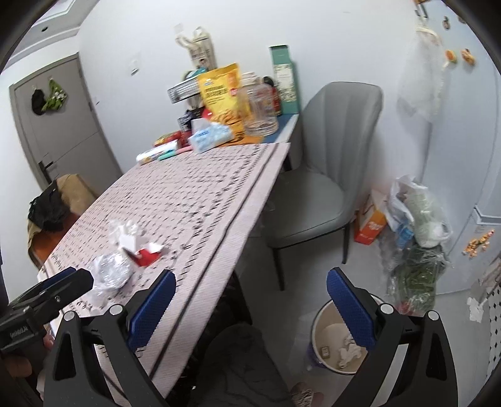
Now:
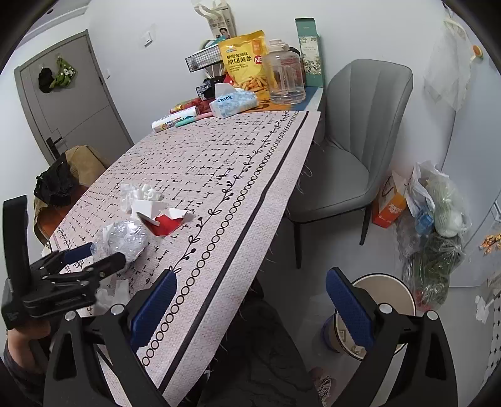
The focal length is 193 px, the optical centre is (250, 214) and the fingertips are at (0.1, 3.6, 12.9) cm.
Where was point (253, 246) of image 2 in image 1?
[216, 275]
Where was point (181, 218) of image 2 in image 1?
[159, 252]
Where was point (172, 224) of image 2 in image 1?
[152, 257]
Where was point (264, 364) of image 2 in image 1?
[239, 377]
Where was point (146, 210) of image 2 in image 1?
[131, 244]
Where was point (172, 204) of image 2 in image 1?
[152, 239]
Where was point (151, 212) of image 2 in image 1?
[135, 245]
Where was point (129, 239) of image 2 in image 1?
[117, 269]
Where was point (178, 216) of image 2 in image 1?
[156, 250]
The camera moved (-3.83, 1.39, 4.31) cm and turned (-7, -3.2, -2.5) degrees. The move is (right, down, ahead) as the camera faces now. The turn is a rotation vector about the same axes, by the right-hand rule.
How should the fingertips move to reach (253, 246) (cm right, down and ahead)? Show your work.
Same point in image 1: (216, 275)
Lens distortion: too large to triangulate
Depth ≈ 21.2 cm
Right of the camera = (x − centre x) × depth ÷ focal length = (253 − 250) × 21.2 ÷ 193 = 0.3 cm
Down from the camera = (y − centre y) × depth ÷ focal length = (246 − 214) × 21.2 ÷ 193 = 3.5 cm
From the fingertips = (right, down, depth) − fingertips = (0.3, 3.5, 21.2) − (0.1, 3.6, 12.9) = (0.2, -0.1, 8.3) cm
Between the fingers? no
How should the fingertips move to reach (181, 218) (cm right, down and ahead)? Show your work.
Same point in image 1: (159, 252)
Lens distortion: small
Without the rotation = (159, 252) rotated by (7, 3.2, 2.5) degrees = (172, 224)
Shift in x = 172 − 181 = -9 px, too small to triangulate
Depth ≈ 25.4 cm
Right of the camera ≈ -9.5 cm
Down from the camera ≈ 0.5 cm
From the fingertips = (right, down, depth) − fingertips = (-9.5, 0.5, 25.4) − (0.1, 3.6, 12.9) = (-9.6, -3.1, 12.5) cm
Between the fingers? no
